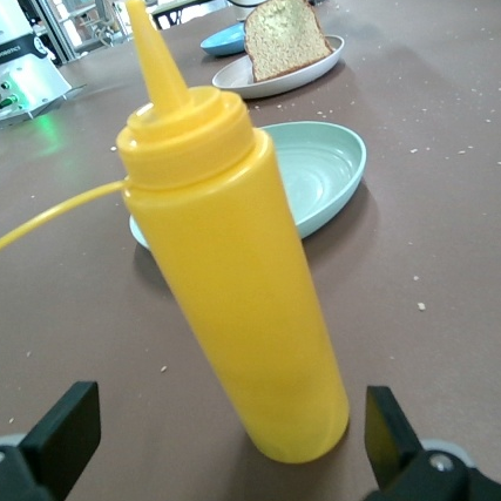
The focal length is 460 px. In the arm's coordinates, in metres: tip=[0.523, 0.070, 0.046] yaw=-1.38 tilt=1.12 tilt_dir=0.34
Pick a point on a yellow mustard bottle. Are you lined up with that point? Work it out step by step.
Yellow mustard bottle: pixel (228, 273)
Where the gripper would land if lowered vertically: (236, 394)
Gap right in the image ≈ 0.017 m
Gap up in the image ≈ -0.002 m
Image right, in the arm's axes = (cos(yaw), sin(yaw)) = (cos(-1.38), sin(-1.38)) = (0.190, -0.982)
Image up, in the arm's axes = (-sin(yaw), cos(yaw)) = (0.982, 0.190)
Move = gap right · image right + gap up · image up = 0.017 · (0.190, -0.982) + (-0.002) · (0.982, 0.190) = (0.001, -0.017) m
New position = tip + move = (0.523, 0.070) + (0.001, -0.017) = (0.524, 0.053) m
Distance to move = √(0.001² + (-0.017)²) = 0.017 m
Lined up (within 0.02 m)? 0.017 < 0.02, so yes
